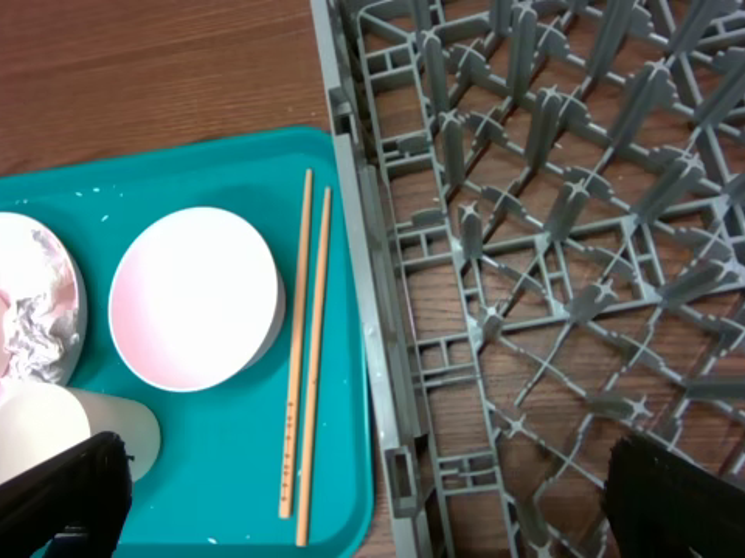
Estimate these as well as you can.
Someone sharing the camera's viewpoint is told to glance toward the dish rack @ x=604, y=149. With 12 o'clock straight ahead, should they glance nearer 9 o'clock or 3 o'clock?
3 o'clock
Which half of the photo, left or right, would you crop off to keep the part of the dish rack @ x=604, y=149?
Left
